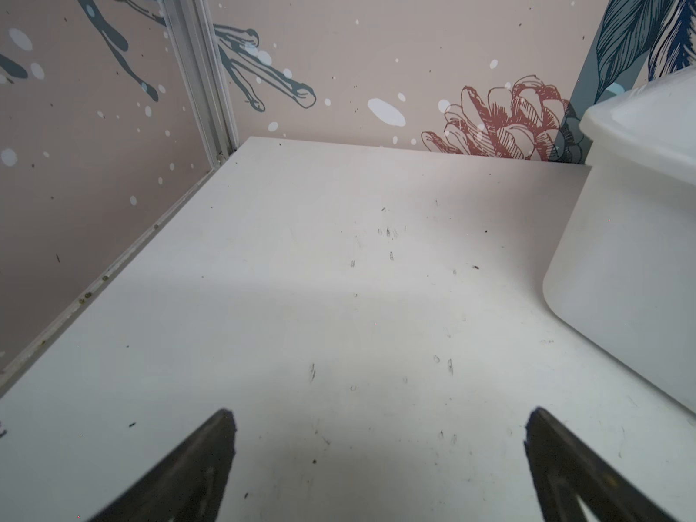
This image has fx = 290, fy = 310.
Tell me how to nudge the arm so it's aiming right at the plastic bin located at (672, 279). Answer in cm. A rough figure will do.
Answer:
17 cm to the right and 0 cm up
How much does the wrist need to advance for the fingertips to be even with the plastic bin? Answer in cm. A rough figure will do.
Answer:
8 cm
